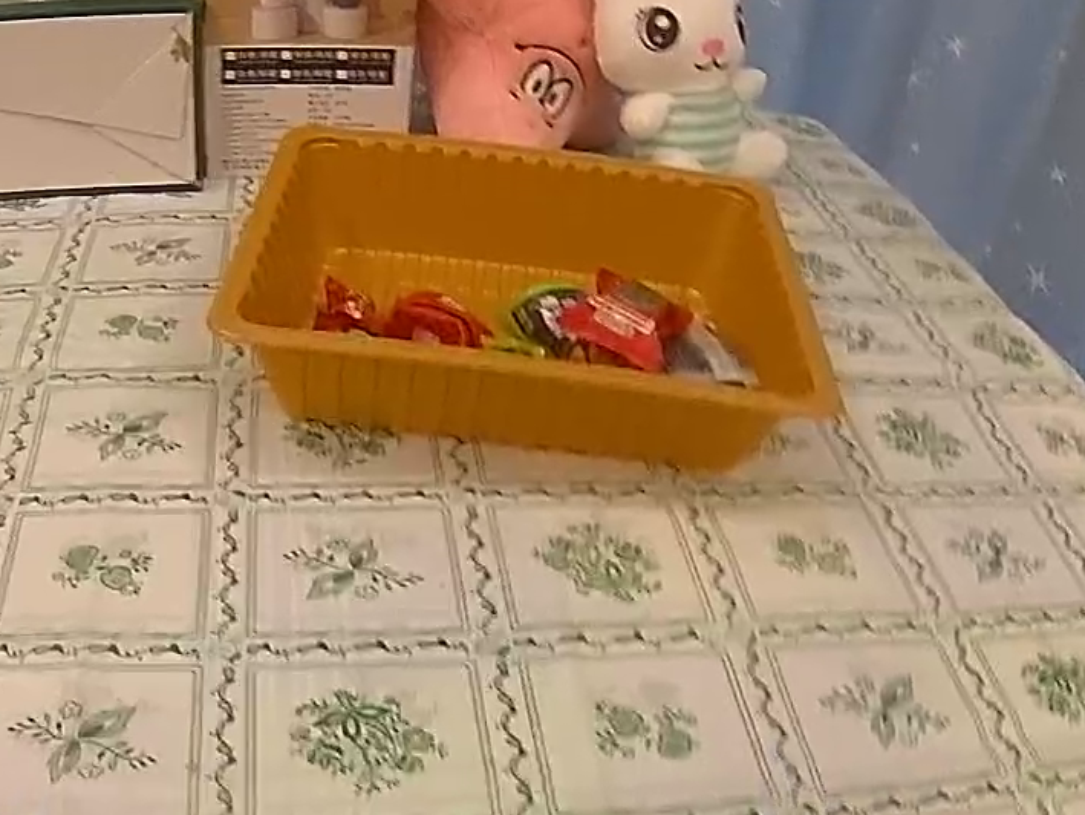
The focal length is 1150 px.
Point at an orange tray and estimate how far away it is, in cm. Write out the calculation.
Pixel: (513, 406)
Endpoints: (229, 260), (821, 337)
Size in pixels = √((821 − 229)² + (337 − 260)²) = 597 px
Real size ≈ 26.9 cm
Depth = focal length × real size / size in pixels = 1150 × 26.9 / 597 = 51.8 cm
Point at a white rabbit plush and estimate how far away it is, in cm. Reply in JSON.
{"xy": [674, 54], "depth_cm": 64.7}
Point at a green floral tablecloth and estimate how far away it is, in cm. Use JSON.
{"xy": [375, 590], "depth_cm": 44.5}
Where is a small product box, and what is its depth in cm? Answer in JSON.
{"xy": [306, 23], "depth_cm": 63.7}
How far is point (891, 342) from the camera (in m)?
0.604
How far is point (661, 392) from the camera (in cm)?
45.2
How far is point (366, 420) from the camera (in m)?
0.506
